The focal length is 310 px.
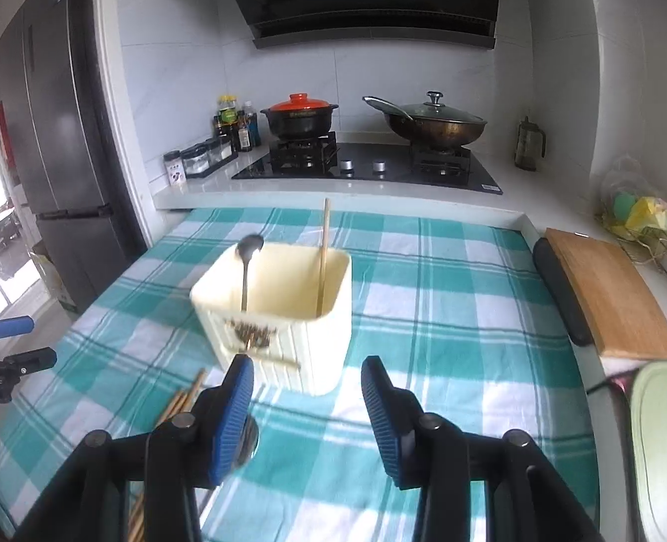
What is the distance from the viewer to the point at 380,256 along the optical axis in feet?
1.87

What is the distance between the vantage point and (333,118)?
1122 millimetres

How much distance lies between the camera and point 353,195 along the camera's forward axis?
69.0 centimetres

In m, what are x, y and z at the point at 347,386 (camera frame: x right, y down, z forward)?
(0.018, 0.139, 0.349)

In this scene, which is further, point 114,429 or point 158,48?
point 158,48

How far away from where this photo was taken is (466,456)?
63mm

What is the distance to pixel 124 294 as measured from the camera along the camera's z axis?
505mm

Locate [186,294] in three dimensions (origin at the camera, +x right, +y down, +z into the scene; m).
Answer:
(-0.261, 0.041, 0.500)

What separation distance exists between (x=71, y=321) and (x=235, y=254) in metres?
2.06

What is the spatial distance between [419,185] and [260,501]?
0.72 metres

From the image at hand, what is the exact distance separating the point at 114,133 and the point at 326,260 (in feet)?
2.47

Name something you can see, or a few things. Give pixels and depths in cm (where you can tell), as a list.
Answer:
- black glass hob (366, 168)
- shiny silver metal spoon (248, 247): 38.1 cm

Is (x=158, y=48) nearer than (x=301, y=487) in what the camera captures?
No

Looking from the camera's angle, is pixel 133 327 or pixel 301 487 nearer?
pixel 301 487

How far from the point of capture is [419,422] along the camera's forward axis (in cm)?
7.9

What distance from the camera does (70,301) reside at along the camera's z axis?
4.671ft

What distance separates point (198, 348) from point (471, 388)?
14.72 inches

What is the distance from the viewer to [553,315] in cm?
41.4
